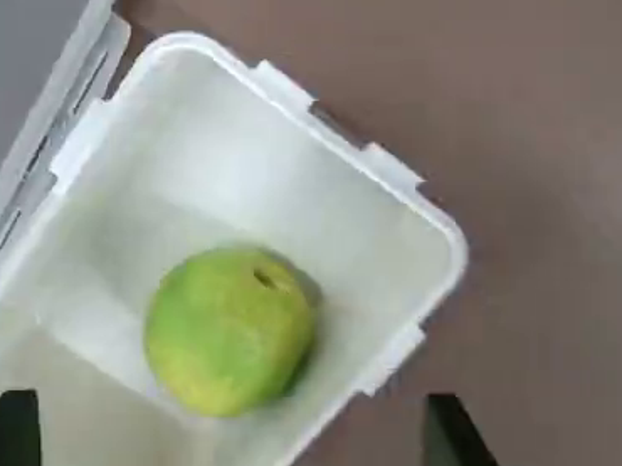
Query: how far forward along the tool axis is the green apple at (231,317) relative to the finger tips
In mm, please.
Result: 129 mm
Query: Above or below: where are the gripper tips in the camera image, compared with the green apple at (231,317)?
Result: Below
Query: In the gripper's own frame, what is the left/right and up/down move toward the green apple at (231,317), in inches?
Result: Left 0.4 in; down 0.8 in
